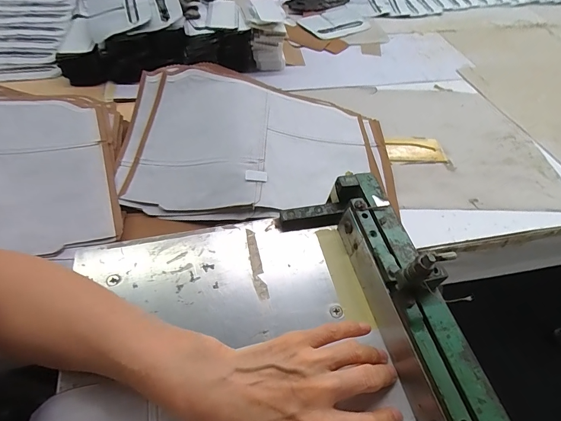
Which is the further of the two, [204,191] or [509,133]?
[509,133]

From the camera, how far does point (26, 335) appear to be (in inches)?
9.61

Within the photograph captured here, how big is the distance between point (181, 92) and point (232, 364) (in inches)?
20.34

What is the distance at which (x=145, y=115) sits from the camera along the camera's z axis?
0.59 m

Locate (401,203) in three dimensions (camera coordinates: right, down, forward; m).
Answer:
(0.201, -0.012, 0.550)

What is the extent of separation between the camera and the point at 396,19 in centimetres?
105.9

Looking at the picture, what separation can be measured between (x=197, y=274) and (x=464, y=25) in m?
1.22

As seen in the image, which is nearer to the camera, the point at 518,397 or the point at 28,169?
the point at 28,169

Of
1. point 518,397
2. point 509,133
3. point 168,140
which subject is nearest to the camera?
point 168,140

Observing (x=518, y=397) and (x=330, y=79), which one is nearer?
(x=330, y=79)

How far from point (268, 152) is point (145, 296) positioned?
303 mm

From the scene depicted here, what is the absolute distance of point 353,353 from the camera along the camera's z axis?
0.25 metres

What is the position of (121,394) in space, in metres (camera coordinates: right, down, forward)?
(-0.121, 0.141, 0.255)

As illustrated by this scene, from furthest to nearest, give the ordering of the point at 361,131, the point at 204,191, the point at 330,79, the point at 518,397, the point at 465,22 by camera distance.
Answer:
the point at 518,397 > the point at 465,22 > the point at 330,79 > the point at 361,131 > the point at 204,191

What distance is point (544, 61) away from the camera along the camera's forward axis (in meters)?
0.94

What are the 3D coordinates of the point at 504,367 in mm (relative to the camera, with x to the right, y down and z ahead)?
(862, 606, 1280)

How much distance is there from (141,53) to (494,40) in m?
1.03

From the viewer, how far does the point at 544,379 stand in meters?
1.20

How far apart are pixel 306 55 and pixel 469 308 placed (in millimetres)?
1276

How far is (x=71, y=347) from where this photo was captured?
23.8 cm

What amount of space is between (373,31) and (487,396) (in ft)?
3.25

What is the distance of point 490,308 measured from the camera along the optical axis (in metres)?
1.43

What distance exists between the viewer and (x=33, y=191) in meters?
0.47
